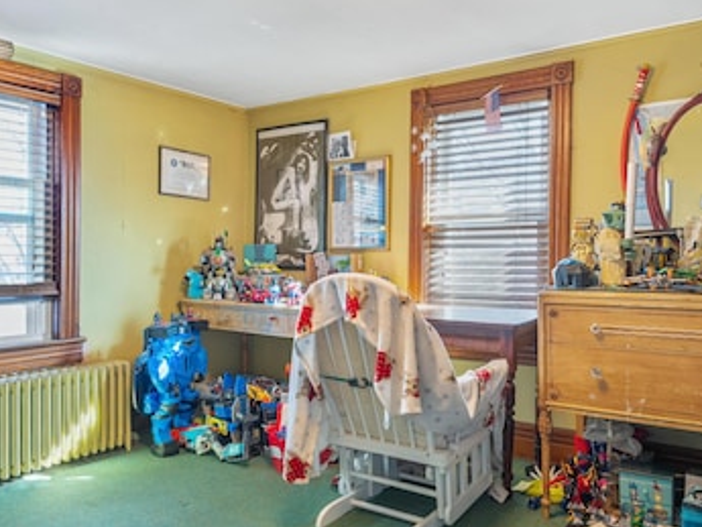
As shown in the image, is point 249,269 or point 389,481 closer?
point 389,481

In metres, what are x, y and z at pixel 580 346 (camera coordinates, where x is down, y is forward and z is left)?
(0.36, 2.32, -0.99)

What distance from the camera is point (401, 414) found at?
2.04 metres

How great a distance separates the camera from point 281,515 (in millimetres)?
2590

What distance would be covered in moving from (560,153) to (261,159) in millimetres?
2359

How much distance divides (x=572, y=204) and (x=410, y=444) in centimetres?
167

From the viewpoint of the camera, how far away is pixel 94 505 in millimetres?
2781

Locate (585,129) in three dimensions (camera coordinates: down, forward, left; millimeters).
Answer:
(-740, 3040, -1305)

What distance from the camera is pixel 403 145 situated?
3767 millimetres

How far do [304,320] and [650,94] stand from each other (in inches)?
84.5

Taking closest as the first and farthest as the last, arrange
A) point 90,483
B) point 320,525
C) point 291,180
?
point 320,525 → point 90,483 → point 291,180

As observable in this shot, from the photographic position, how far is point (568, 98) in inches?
121

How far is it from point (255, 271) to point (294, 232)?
0.46 meters

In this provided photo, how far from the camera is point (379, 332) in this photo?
2.04 meters

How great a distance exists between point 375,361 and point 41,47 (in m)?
2.74

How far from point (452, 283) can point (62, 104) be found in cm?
259

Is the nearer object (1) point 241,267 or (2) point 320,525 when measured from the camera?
(2) point 320,525

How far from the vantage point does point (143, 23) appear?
300cm

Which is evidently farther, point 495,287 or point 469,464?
point 495,287

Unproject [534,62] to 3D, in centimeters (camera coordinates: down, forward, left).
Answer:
(-116, 322, -107)

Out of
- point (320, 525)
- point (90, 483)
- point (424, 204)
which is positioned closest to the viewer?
point (320, 525)

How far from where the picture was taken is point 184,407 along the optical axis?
3630mm

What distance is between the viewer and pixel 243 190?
15.1ft
